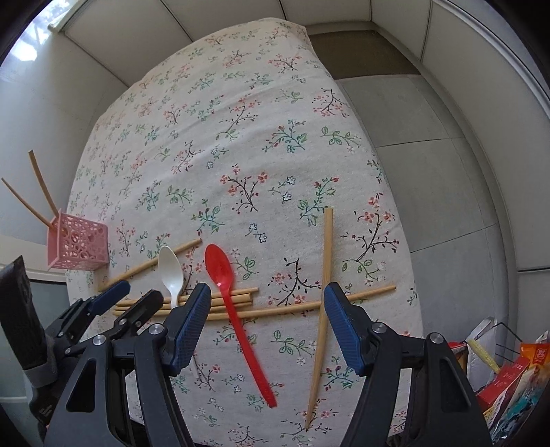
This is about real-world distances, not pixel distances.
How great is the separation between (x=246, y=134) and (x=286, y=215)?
0.376 feet

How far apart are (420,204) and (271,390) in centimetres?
53.7

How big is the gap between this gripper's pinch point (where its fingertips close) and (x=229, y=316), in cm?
9.2

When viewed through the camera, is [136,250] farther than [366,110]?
No

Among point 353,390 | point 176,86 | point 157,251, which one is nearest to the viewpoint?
point 353,390

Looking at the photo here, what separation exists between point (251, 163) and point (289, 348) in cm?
19.9

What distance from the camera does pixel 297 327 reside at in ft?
0.61

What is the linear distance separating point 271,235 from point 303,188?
5.6cm

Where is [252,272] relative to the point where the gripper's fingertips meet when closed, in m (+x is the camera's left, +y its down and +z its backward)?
(0.017, 0.004, -0.078)

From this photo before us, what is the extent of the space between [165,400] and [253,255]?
171mm

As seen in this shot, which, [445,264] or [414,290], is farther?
[445,264]

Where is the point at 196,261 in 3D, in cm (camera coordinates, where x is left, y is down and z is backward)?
(8.1, 3.3, -22.7)

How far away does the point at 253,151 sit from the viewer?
0.23 metres

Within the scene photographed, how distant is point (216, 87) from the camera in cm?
27.6

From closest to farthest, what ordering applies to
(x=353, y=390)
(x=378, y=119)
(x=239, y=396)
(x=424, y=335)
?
(x=353, y=390) < (x=239, y=396) < (x=424, y=335) < (x=378, y=119)

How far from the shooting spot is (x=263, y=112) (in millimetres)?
237

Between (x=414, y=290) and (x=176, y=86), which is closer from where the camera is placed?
(x=414, y=290)

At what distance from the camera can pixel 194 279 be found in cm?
22.4

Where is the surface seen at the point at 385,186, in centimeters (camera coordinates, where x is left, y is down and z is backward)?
(-12.0, -4.7, -19.1)

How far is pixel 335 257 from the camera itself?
0.19 meters

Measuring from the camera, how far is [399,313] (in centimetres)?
16.0

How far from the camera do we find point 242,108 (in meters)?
0.25

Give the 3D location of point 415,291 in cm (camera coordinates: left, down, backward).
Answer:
(-14.2, 5.7, -16.4)

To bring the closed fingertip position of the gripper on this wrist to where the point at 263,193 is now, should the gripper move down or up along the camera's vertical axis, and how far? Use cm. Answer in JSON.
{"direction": "up", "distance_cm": 7.7}

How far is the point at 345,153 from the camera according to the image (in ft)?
0.65

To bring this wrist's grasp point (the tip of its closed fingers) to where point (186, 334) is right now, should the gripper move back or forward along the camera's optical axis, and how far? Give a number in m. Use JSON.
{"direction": "back", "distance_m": 0.051}

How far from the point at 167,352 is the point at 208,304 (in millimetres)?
47
